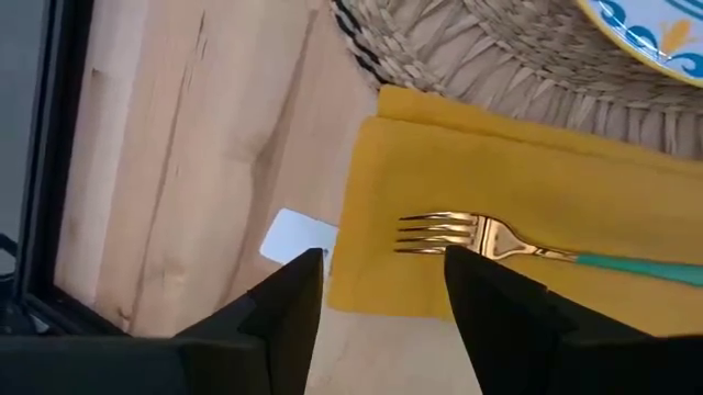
How far are the gripper fingertips from the white label at x=299, y=235, in centimeters?
14 centimeters

Where does the teal handle at x=637, y=268 sit relative to the end effector, in its frame, along all three axes, in centimeters?
Right 13 centimeters, down 3 centimeters, forward 5 centimeters

Tell me whether the yellow napkin at x=495, y=209 is left or right of the end effector.
Right

Ignoring left-right and up-down, how far ahead of the fingers along the tool axis is the yellow napkin at x=495, y=209, in centimeters?
8 centimeters

